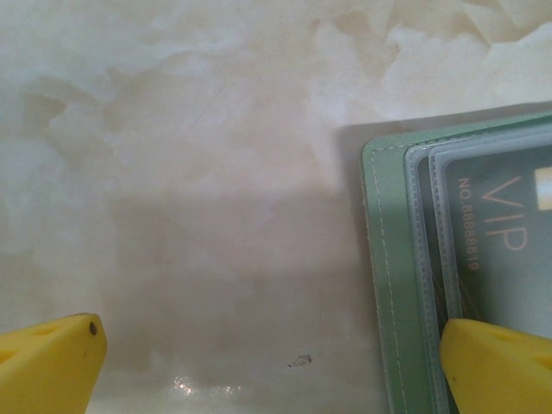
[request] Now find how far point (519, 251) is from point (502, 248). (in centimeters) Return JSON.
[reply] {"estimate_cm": 0.5}
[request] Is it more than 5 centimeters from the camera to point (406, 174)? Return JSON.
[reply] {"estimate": true}
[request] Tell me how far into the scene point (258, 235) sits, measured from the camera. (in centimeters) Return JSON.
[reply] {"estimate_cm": 10.2}
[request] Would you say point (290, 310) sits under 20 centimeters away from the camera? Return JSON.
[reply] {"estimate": true}
